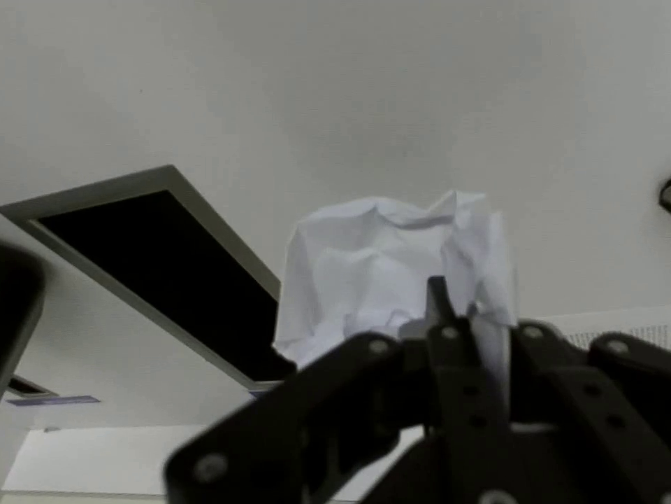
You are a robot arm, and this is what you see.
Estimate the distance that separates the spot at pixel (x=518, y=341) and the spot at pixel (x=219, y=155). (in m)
0.228 metres
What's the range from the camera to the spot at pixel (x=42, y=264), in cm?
43.6 centimetres
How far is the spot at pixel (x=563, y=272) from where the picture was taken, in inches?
13.2 inches
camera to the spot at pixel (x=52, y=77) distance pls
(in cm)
28.2 centimetres
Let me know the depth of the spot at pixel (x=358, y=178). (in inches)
11.8 inches
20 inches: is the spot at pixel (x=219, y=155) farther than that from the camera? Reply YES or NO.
NO
